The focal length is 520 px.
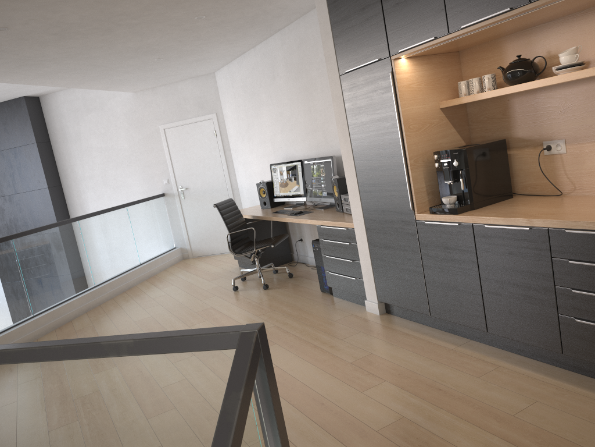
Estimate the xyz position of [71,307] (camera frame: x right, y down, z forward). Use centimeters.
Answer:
(-257, 95, 586)

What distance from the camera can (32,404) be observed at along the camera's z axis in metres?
1.66

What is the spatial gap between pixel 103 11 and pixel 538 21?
3.03 m

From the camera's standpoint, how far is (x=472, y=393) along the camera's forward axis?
8.99ft

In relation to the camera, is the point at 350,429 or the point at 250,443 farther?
the point at 350,429

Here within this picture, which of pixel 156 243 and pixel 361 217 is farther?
pixel 156 243

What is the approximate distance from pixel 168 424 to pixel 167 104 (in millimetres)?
6943

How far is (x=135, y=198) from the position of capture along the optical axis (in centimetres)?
833

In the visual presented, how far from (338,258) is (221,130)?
154 inches

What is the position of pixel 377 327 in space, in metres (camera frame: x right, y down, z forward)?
(0.61, 0.79, 3.89)

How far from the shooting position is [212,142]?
7.76m

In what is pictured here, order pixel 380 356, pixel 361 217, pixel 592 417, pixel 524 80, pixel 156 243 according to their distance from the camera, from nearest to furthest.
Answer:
pixel 592 417
pixel 524 80
pixel 380 356
pixel 361 217
pixel 156 243

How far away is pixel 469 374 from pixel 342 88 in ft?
7.20

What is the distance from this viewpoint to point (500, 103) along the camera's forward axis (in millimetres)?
3401

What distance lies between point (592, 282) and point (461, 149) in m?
1.10

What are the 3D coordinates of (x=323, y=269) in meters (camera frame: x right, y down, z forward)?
(0.25, 0.44, 4.88)

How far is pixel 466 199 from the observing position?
10.7ft

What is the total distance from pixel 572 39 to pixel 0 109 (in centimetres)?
838

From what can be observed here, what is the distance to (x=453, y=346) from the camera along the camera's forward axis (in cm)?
334

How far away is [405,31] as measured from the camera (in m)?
3.18

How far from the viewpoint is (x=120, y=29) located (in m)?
4.44

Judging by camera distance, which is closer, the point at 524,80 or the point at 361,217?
the point at 524,80

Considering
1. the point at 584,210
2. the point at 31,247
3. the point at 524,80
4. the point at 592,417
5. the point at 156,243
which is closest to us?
the point at 592,417
